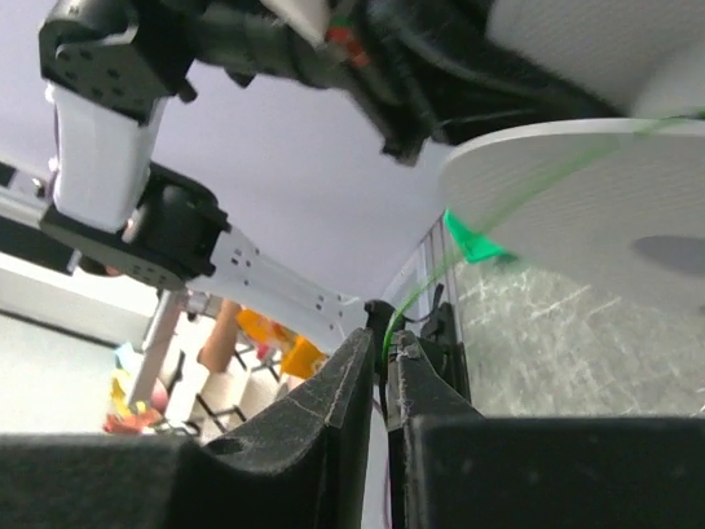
distance camera the spot at column 47, row 400
Use meters. -> 3.18
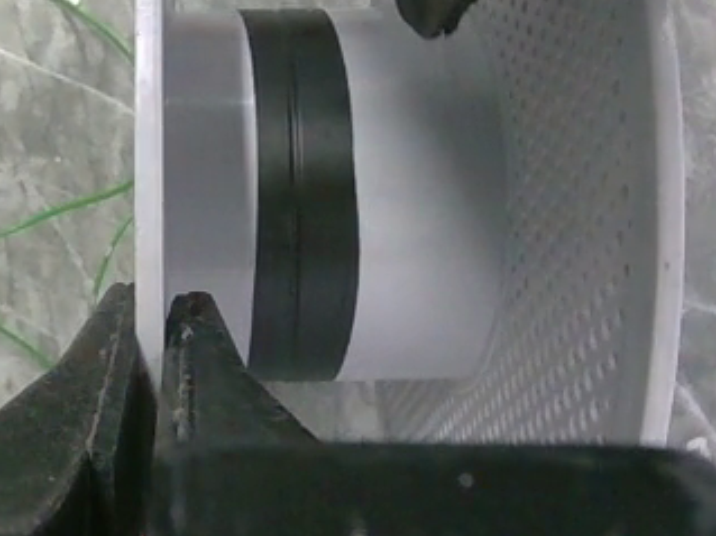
distance camera the spot at column 667, row 294
Use meters. -> 0.13
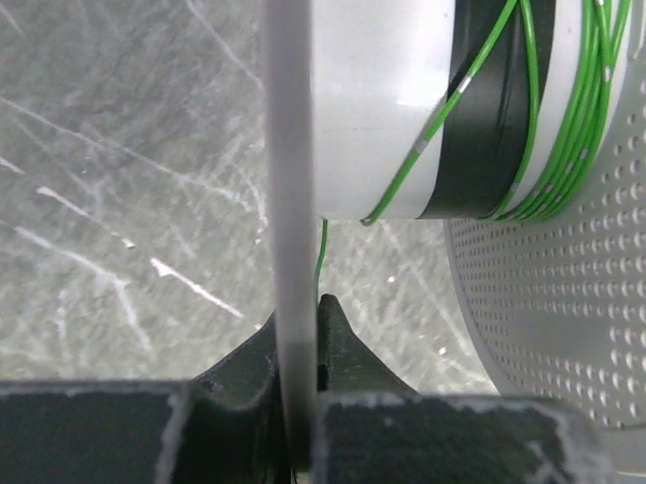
distance camera the spot at column 114, row 252
Use meters. -> 0.42
